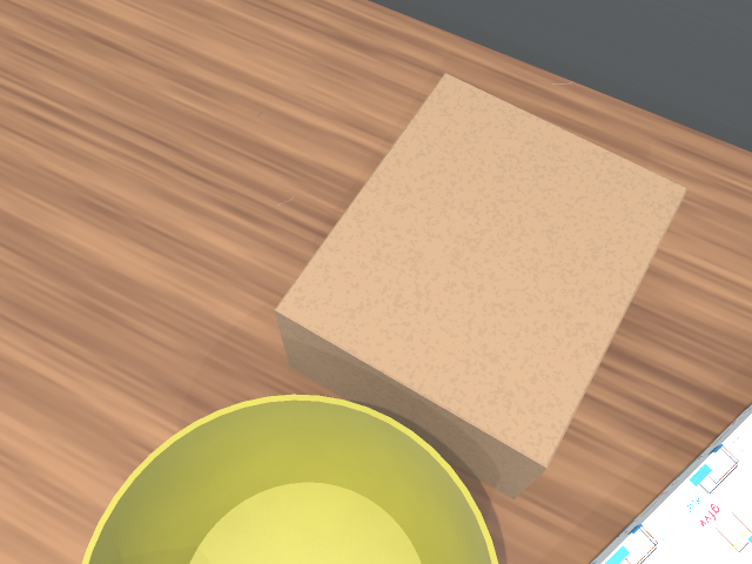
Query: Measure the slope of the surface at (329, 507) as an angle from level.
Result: Approximately 0°.
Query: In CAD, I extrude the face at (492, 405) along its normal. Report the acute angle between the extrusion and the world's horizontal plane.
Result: Approximately 90°.
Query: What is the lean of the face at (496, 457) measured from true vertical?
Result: Approximately 0°.
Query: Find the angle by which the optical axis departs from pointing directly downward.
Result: Approximately 25°.
